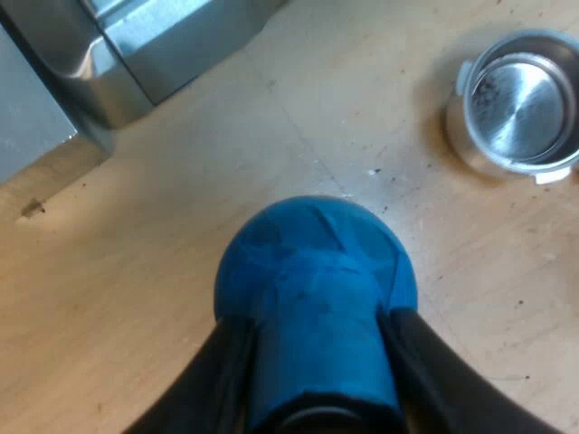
- Would you say the wooden table seen at (136, 298) or the point at (297, 338) is farther from the camera?
- The wooden table seen at (136, 298).
- Depth of the blue tamper seen at (317, 289) from the viewer?
- About 4.0 in.
- For this photo, is the point at (68, 417) or the point at (327, 416) closer to the camera?
- The point at (327, 416).
- Give me the range from the camera to the point at (196, 140).
- About 9.7 in.
- What is the depth value of the point at (362, 64)?
- About 10.1 in.
